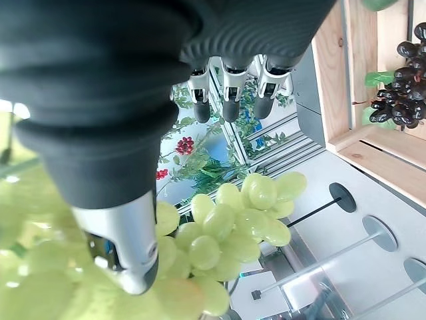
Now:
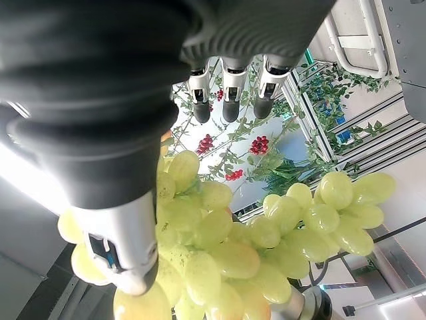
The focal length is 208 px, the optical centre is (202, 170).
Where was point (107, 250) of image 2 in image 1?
on the gripper
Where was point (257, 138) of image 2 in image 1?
[183, 138]
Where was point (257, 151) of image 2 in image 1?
[182, 151]
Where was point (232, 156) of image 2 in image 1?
[159, 155]
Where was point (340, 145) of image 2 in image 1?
[254, 150]
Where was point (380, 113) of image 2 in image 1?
[283, 126]
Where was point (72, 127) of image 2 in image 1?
on the gripper
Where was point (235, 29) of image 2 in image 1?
on the gripper
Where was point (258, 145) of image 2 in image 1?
[184, 145]
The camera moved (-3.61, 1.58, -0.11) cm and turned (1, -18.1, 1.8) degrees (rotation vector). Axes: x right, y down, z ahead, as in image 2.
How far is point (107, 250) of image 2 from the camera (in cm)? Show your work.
Same point in image 1: it moves with the camera, so can't triangulate
Depth by eye ≈ 6.8 cm
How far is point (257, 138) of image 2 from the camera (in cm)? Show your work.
Same point in image 1: (183, 138)
Lens distortion: small
Corrected for the turn = (183, 138) rotated by (-1, 18.1, -1.8) degrees = (249, 141)
Disparity in x = 249 - 257 = -8 px, too small to triangulate
Depth by eye ≈ 95.7 cm
